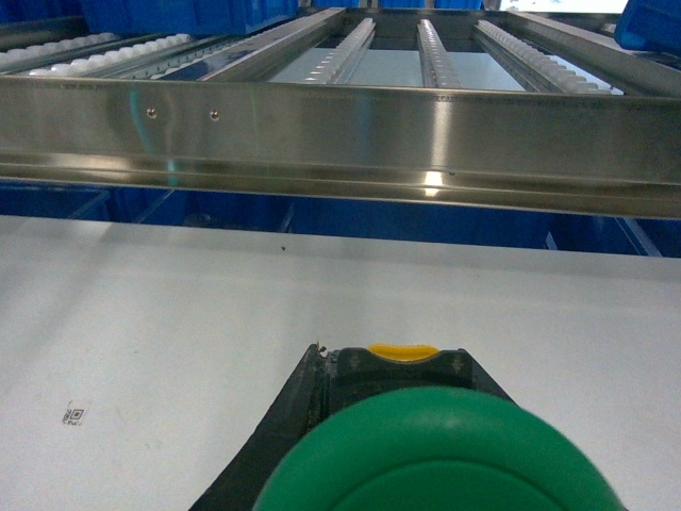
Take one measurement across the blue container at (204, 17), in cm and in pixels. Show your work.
Real span ≈ 42.7 cm
Endpoints: (85, 17), (291, 17)
Span in the image = 291 - 85 = 206 px
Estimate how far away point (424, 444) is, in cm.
6.6
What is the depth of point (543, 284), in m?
0.425
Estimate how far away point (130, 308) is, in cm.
40.0
